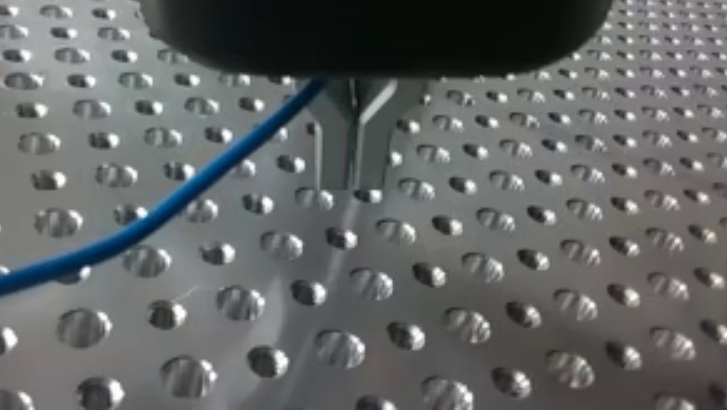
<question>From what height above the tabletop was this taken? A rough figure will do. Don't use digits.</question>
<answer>ninety-nine millimetres</answer>
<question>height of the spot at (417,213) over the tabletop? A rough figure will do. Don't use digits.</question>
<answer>zero millimetres</answer>
